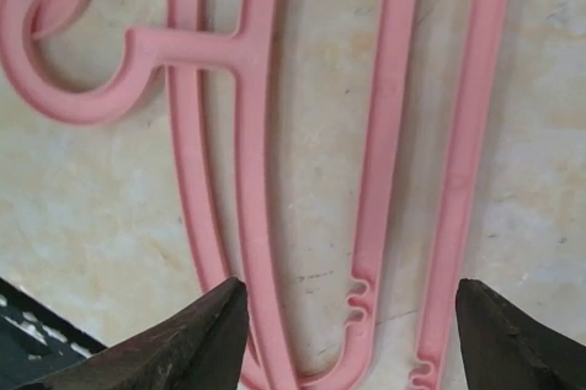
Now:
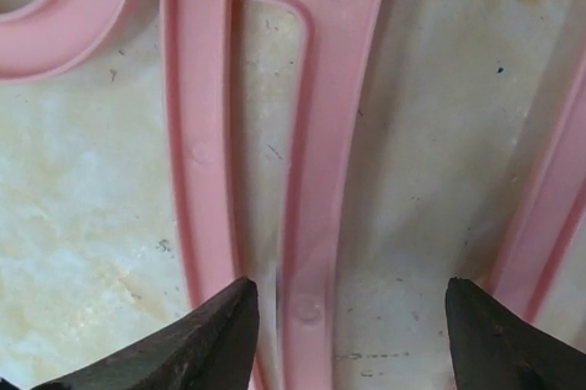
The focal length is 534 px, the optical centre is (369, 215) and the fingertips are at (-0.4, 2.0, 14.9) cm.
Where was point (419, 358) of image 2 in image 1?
[338, 274]
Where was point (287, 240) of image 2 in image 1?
[240, 205]
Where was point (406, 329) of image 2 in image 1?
[327, 254]
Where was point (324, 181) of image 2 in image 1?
[254, 166]
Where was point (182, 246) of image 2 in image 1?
[186, 223]
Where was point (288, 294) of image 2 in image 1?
[245, 239]
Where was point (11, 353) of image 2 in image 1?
[90, 311]
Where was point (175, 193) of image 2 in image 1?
[180, 190]
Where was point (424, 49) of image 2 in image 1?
[304, 87]
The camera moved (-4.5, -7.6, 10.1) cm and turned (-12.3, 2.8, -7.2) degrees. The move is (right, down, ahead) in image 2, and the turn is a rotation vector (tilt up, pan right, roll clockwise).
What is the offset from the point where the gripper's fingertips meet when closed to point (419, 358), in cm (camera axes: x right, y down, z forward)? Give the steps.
In image 1: (338, 274)
Lens distortion: small
With the camera's turn undone = (338, 274) rotated by (12.3, -2.8, 7.2) degrees = (312, 153)
Shift in y = 153 − 358 = -205 px
Pixels from centre = 153 − 215 = -62 px
Depth = (focal length × move down − pixels from centre × move ahead) ÷ shift = (534 × (-7.6) − (-62) × 10.1) ÷ (-205) = (-4058.4 − (-626.2)) ÷ (-205) = -3432.2 ÷ (-205) = 16.7 cm
Right of the camera = (x − centre x) × depth ÷ focal length = (419 − 369) × 16.7 ÷ 534 = 1.6 cm
Down from the camera = (y − centre y) × depth ÷ focal length = (358 − 215) × 16.7 ÷ 534 = 4.5 cm
From the fingertips = (right, down, depth) − fingertips = (1.6, 4.5, 16.7) − (-0.4, 2.0, 14.9) = (2.0, 2.5, 1.8) cm
If I closed now, would that point be between the fingertips? no
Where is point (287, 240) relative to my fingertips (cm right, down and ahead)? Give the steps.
In image 1: (240, 205)
Lens distortion: small
With the camera's turn undone = (240, 205) rotated by (12.3, -2.8, 7.2) degrees = (217, 69)
Shift in y = 69 − 240 = -171 px
Pixels from centre = 69 − 215 = -146 px
Depth = (focal length × move down − pixels from centre × move ahead) ÷ shift = (534 × (-7.6) − (-146) × 10.1) ÷ (-171) = (-4058.4 − (-1474.6)) ÷ (-171) = -2583.8 ÷ (-171) = 15.1 cm
Right of the camera = (x − centre x) × depth ÷ focal length = (287 − 369) × 15.1 ÷ 534 = -2.3 cm
Down from the camera = (y − centre y) × depth ÷ focal length = (240 − 215) × 15.1 ÷ 534 = 0.7 cm
From the fingertips = (right, down, depth) − fingertips = (-2.3, 0.7, 15.1) − (-0.4, 2.0, 14.9) = (-1.9, -1.3, 0.2) cm
If I closed now, would that point be between the fingertips? maybe
